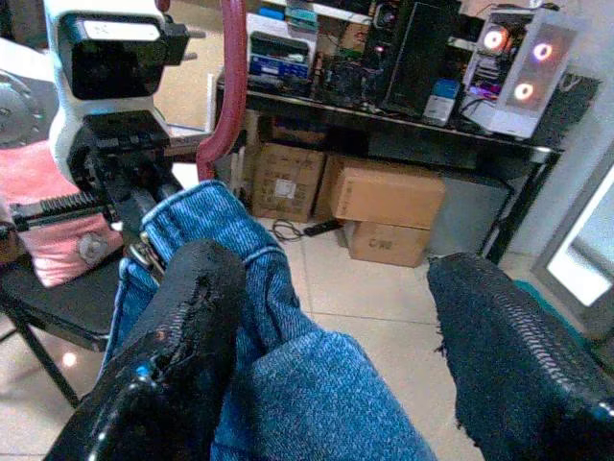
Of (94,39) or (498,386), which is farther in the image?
(94,39)

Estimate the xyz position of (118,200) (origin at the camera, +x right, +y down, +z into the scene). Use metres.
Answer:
(-0.091, -0.013, 0.186)

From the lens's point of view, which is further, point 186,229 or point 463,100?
point 463,100

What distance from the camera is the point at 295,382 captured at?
0.10 metres

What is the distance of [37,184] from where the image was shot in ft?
2.67

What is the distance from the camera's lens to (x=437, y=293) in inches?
3.92

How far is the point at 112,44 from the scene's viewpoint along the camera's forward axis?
173 mm

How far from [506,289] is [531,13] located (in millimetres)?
1379

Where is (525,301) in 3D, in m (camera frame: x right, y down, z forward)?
(0.041, 0.014, 0.072)

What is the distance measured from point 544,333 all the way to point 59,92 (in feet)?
0.76

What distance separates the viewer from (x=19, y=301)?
849 mm

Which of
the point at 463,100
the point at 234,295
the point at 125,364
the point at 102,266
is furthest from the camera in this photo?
the point at 463,100

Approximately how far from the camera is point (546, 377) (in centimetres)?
6.0

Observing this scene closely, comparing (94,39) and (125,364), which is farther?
(94,39)

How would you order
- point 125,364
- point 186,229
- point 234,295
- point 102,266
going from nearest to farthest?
1. point 125,364
2. point 234,295
3. point 186,229
4. point 102,266

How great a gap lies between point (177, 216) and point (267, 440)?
3.46 inches

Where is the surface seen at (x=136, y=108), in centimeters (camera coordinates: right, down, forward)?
(-9.5, -6.6, 21.5)

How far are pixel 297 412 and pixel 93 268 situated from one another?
3.190 feet

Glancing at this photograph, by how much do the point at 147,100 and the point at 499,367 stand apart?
215 mm

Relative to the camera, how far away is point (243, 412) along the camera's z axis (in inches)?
3.98

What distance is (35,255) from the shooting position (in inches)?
34.50

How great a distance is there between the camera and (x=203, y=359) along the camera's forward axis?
2.53 inches

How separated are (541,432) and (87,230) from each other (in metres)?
0.99
